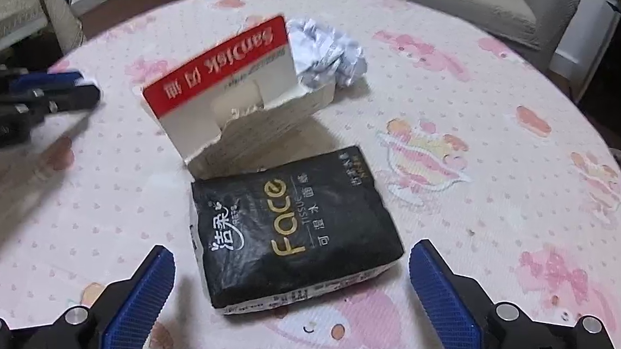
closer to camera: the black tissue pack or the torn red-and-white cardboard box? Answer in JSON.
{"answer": "black tissue pack"}
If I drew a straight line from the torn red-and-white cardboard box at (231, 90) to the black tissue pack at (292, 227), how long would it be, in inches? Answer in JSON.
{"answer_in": 3.1}
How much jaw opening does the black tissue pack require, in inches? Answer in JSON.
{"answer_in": 2.9}
